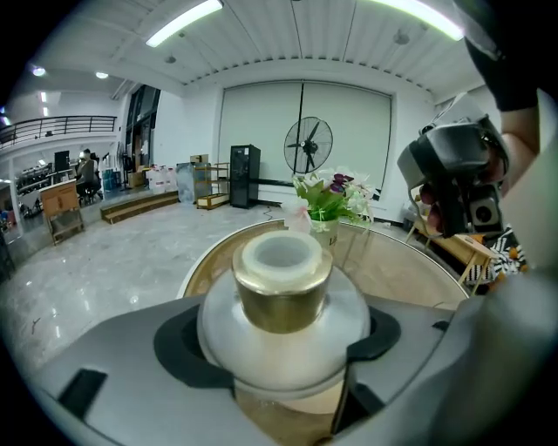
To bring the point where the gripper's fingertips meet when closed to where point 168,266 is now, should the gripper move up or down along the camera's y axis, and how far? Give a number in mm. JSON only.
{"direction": "down", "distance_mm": 248}

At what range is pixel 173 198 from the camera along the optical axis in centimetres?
232.5

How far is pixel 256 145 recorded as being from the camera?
245.7cm

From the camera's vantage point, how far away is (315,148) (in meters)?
1.653

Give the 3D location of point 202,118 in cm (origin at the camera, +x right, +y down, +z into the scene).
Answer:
(-178.1, -239.2, 225.7)

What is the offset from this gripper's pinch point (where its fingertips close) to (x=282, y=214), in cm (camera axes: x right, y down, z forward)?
(0.4, -20.8, 205.6)

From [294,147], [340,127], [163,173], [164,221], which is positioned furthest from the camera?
[163,173]

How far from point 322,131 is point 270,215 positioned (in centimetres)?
141.1

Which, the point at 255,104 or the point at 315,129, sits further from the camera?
the point at 255,104

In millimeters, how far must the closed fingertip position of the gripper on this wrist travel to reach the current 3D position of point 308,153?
1926

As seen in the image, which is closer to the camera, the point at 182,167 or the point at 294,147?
the point at 294,147

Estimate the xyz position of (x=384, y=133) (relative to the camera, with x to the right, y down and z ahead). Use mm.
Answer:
(1983, -1737, 1842)

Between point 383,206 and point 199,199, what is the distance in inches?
131.70

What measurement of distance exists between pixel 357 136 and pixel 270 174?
185.7cm

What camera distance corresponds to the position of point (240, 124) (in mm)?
2356

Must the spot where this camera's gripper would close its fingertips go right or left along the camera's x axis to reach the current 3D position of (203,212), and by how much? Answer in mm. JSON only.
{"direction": "left", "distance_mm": 1220}

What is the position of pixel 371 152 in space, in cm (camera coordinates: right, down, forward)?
(171.9, -135.7, 204.2)

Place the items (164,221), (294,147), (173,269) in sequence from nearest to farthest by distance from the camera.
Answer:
1. (173,269)
2. (164,221)
3. (294,147)

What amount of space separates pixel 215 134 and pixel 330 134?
8.123ft

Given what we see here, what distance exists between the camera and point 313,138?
158.7 cm

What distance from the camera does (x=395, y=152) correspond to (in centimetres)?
175.2

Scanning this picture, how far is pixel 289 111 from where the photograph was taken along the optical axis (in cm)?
210.3

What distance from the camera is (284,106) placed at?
2084 millimetres

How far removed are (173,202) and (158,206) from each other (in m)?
0.364

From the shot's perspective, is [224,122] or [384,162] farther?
[224,122]

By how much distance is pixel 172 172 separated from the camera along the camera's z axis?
2.466 metres

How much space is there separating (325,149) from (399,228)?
2.087 meters
